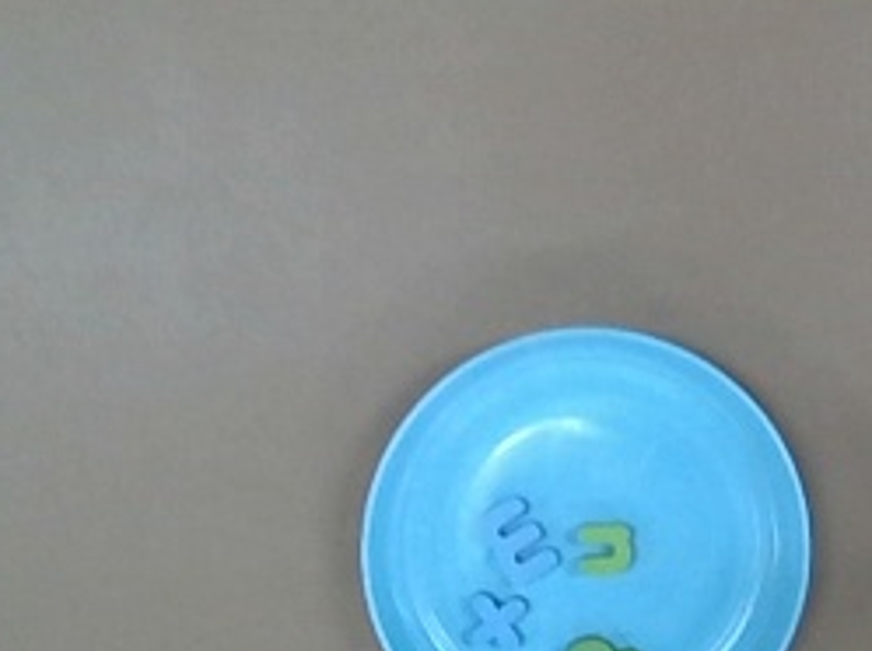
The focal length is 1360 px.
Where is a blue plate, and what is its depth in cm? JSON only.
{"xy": [583, 526], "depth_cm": 62.4}
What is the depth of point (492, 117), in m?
0.630
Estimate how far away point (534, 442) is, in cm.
62.4
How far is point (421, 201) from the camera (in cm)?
62.8
